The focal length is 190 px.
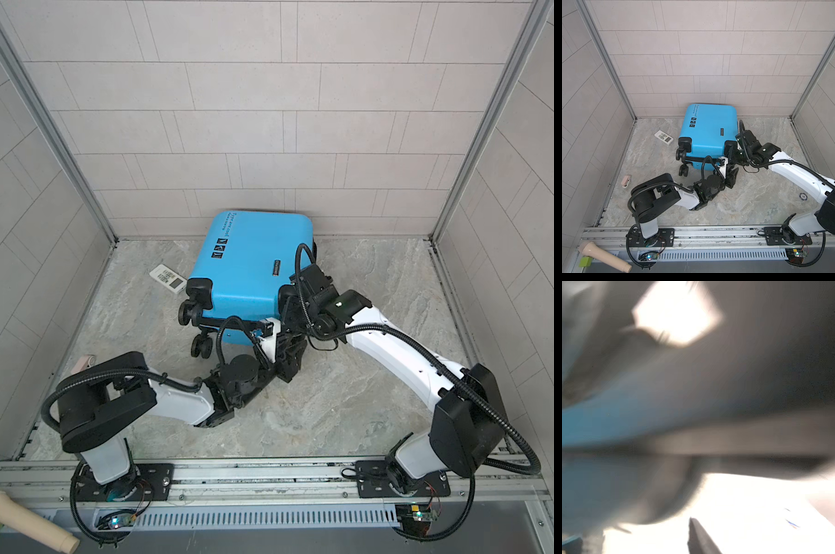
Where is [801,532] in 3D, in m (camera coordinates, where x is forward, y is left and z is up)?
(0.400, -0.172, -0.189)

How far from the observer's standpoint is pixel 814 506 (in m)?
0.49

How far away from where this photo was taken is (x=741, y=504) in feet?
1.18

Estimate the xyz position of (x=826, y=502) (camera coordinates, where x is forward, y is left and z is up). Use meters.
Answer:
(0.530, -0.278, -0.180)

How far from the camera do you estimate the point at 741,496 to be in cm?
37.6

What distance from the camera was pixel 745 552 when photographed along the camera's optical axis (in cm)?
29.1

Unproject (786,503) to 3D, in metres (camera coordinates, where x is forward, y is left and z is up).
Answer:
(0.442, -0.166, -0.160)

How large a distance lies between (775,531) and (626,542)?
25.9 centimetres

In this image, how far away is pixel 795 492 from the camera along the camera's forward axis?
1.620ft

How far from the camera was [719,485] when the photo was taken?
0.36m

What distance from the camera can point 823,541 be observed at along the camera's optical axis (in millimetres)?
417

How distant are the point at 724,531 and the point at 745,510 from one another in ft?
0.24

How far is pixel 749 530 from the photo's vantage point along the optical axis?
32.7 cm

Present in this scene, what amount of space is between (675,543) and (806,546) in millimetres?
251

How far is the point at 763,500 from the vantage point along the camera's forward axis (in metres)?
0.41
